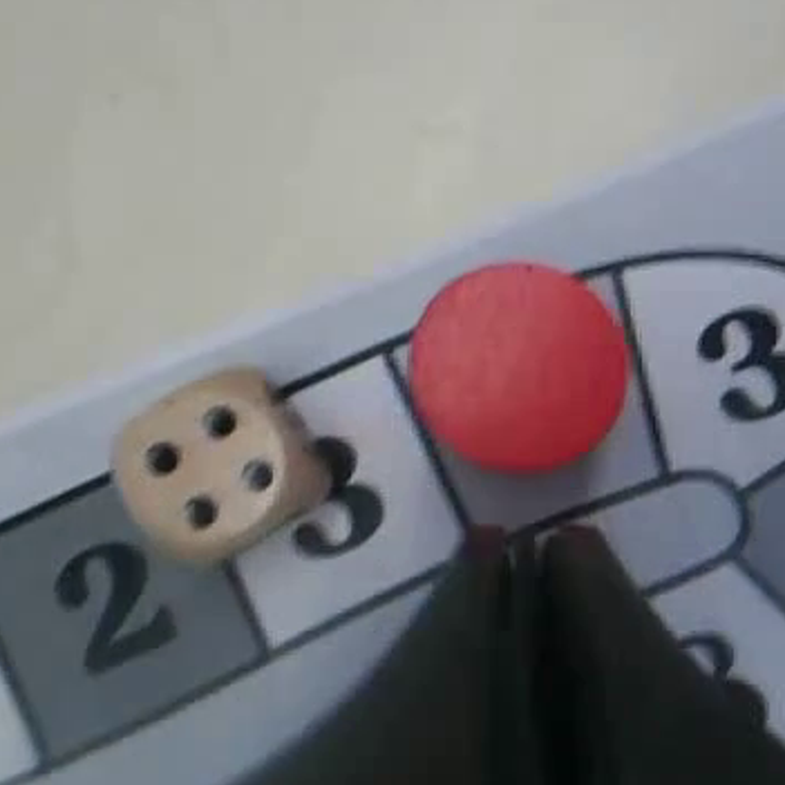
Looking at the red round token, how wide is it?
1.3 in.

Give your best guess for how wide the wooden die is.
1.2 in.

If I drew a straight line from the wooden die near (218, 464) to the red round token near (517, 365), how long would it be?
2.3 in.

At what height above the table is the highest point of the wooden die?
1.2 in.

